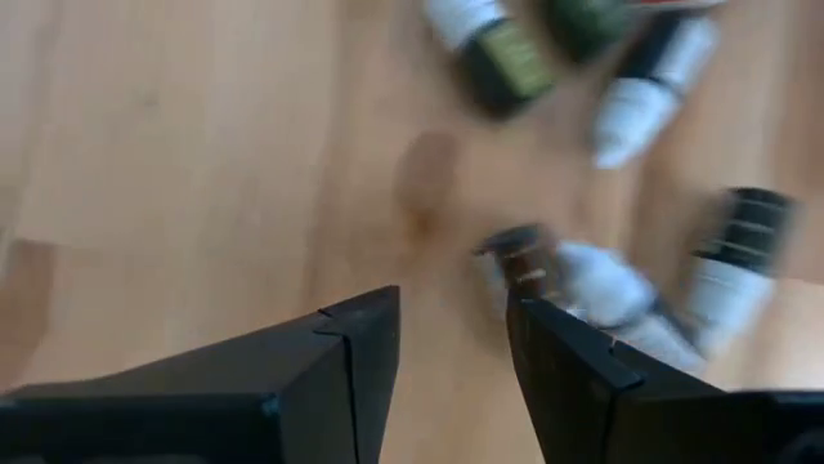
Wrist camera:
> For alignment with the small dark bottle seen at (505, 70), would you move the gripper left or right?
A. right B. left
A.
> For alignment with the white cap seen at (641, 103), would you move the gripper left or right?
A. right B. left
A.
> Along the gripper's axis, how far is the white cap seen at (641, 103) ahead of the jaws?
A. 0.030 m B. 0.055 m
A.
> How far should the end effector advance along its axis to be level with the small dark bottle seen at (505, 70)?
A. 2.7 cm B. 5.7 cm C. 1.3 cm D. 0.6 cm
A.
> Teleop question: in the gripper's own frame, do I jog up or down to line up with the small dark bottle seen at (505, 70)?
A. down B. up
B.
